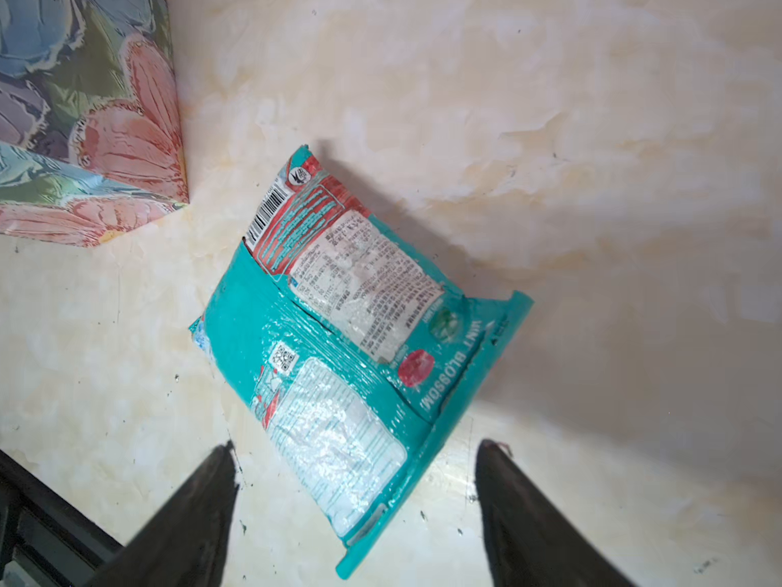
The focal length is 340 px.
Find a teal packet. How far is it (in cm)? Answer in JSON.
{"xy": [343, 341], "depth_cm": 14.6}
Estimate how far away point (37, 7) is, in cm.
16.0
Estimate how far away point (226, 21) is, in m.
0.242
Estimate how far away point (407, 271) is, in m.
0.149
